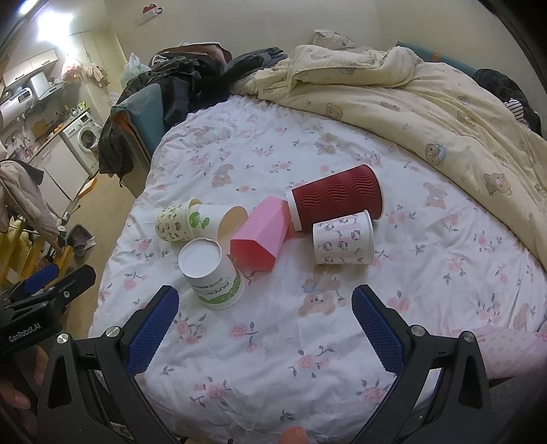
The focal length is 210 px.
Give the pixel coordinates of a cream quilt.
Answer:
(427, 102)

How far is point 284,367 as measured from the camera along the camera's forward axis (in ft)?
0.61

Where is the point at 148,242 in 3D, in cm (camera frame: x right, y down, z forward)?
(-21.2, 2.7, 34.2)

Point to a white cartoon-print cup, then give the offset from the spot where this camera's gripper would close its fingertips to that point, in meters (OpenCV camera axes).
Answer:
(342, 237), offset (0.087, -0.025, 0.101)

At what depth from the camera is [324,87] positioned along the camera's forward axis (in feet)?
1.58

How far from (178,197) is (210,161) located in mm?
127

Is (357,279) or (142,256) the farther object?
(142,256)

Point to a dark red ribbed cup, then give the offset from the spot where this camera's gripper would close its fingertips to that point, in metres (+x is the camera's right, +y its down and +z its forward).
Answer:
[336, 196], offset (0.092, -0.076, 0.132)

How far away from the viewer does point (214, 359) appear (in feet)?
0.69

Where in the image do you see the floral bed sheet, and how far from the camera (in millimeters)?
(273, 342), 214 millimeters

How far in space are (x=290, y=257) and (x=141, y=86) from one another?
0.96 m

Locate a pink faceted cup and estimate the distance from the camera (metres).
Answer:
(261, 236), 0.249 metres

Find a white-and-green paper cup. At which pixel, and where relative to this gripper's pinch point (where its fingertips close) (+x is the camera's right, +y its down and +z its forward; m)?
(211, 273), offset (-0.057, 0.012, 0.082)

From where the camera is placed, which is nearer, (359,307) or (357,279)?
(359,307)

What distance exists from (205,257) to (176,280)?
105 millimetres

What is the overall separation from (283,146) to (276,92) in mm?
292

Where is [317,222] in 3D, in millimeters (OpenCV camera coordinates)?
(69, -7, 272)

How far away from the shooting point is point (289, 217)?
293 millimetres

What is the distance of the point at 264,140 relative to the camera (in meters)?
0.50

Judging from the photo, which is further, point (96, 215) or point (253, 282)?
point (96, 215)

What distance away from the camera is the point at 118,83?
1.93m

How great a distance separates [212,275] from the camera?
8.39 inches

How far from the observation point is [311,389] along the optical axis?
0.534 feet
